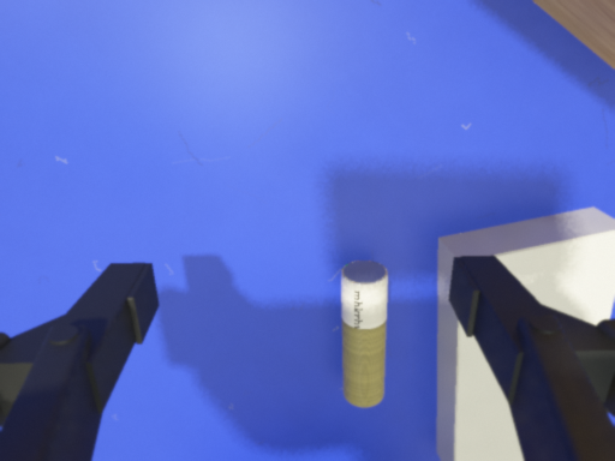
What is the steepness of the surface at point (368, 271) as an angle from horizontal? 90 degrees.
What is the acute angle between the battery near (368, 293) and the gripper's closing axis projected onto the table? 88 degrees.
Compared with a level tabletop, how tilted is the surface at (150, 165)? 0 degrees.
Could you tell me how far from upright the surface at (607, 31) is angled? 0 degrees.
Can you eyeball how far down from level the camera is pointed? 61 degrees.
